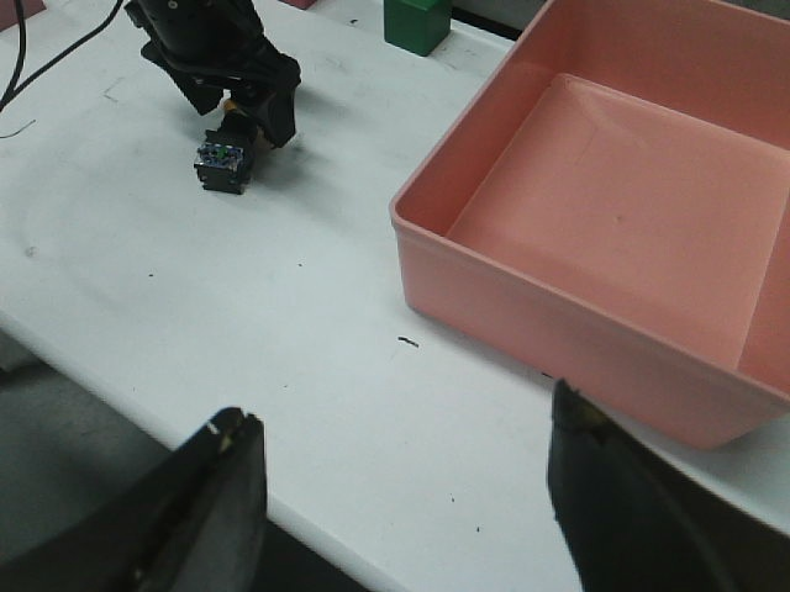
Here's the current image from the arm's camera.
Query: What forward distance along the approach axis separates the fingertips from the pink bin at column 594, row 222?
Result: 0.360 meters.
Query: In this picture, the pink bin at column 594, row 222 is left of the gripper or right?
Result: Right.
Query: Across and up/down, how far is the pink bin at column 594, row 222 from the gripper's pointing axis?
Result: Right by 0.151 meters; down by 0.051 meters.
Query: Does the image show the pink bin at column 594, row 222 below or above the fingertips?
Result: Above.
